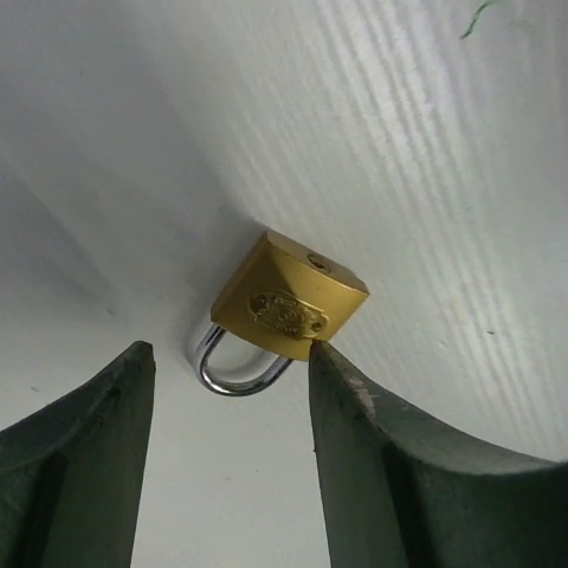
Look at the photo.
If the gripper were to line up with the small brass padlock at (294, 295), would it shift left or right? Right.
